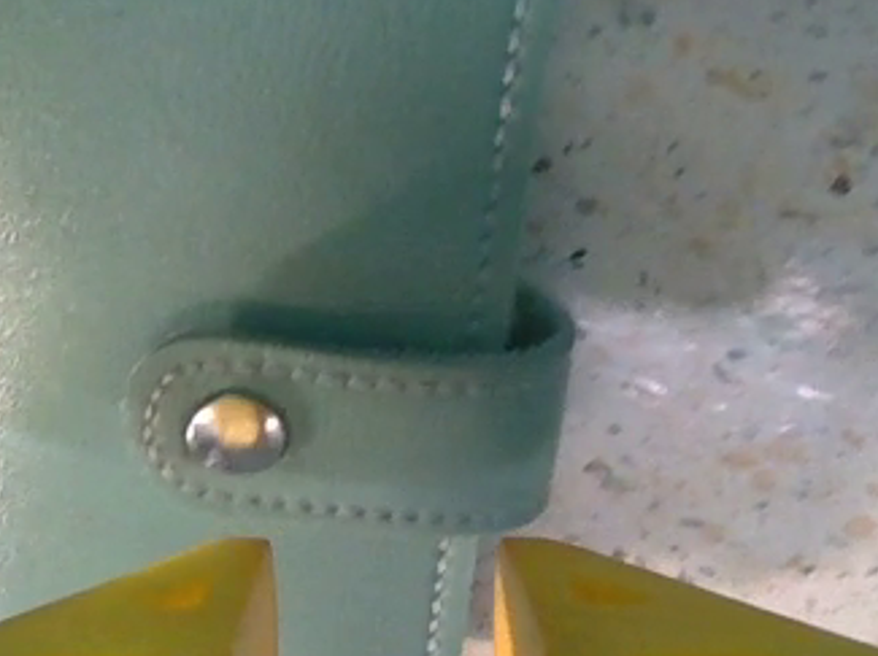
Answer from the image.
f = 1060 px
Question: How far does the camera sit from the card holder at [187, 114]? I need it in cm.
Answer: 9.9 cm

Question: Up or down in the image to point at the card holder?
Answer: up

